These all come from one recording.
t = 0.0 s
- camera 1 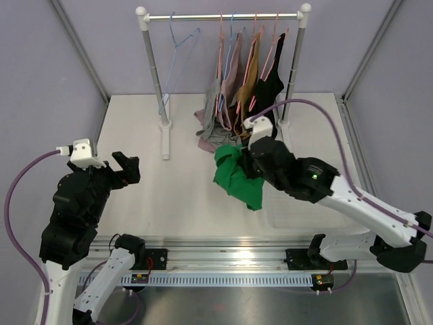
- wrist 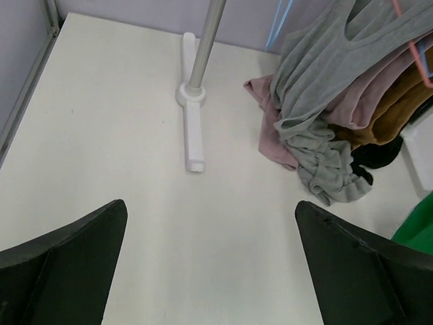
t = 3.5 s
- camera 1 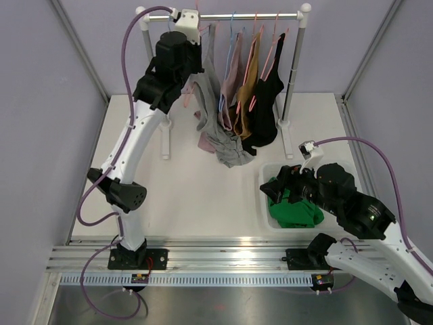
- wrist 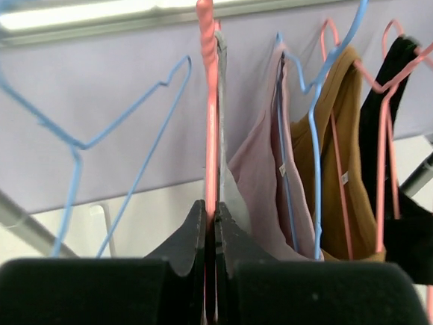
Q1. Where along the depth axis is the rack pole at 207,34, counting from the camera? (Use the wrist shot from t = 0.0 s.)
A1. 486 millimetres

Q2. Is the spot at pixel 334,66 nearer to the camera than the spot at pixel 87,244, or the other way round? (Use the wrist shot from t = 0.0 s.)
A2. the spot at pixel 87,244

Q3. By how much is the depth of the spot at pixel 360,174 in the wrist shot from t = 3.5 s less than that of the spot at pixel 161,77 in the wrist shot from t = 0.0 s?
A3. 351 millimetres

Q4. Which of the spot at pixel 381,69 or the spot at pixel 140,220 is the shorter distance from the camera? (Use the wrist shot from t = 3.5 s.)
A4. the spot at pixel 381,69

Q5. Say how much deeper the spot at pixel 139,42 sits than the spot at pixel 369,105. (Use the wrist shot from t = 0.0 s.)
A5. 211 millimetres

